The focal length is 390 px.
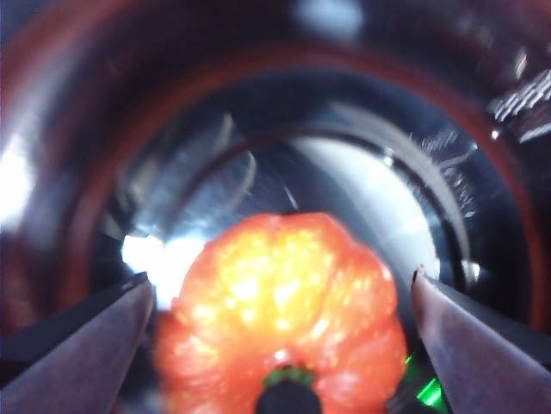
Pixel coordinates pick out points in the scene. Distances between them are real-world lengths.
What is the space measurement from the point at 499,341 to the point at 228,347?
67 mm

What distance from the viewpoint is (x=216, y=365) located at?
0.350ft

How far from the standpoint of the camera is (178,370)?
106 mm

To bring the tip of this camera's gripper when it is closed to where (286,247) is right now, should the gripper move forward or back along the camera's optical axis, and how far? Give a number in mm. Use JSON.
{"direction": "back", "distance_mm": 24}

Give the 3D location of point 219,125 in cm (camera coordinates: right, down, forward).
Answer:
(-2.9, -3.6, 17.6)

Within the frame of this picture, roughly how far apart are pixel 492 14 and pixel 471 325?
0.338 ft

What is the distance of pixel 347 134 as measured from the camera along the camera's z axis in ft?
0.63

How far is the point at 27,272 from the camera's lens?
135 mm

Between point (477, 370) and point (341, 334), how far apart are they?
3.4 centimetres

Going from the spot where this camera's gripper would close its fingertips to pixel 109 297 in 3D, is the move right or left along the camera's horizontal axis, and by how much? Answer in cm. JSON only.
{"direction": "left", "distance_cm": 4.6}

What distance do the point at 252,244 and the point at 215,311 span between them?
0.02 metres

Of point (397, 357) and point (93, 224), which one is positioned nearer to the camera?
point (397, 357)

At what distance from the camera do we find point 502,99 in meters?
0.15

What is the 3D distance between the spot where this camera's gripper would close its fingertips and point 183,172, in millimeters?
75

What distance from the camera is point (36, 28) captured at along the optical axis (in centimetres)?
11.9

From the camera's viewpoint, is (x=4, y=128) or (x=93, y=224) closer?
(x=4, y=128)

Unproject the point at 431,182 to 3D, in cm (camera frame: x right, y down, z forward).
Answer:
(7.2, -1.1, 18.9)

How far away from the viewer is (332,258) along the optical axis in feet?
0.36

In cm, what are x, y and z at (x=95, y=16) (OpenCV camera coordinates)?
(-6.1, -6.2, 12.7)

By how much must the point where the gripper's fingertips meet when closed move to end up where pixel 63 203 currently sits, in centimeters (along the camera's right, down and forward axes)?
(-8.2, -2.7, 1.3)

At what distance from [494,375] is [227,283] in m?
0.07

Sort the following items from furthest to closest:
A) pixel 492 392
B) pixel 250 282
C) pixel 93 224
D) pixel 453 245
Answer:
pixel 453 245 → pixel 93 224 → pixel 250 282 → pixel 492 392

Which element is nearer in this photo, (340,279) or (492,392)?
(492,392)

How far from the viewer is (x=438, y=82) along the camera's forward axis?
0.536 feet

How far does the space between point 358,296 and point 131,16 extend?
0.12 meters

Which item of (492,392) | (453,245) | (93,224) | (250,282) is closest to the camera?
(492,392)

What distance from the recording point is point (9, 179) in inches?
5.07
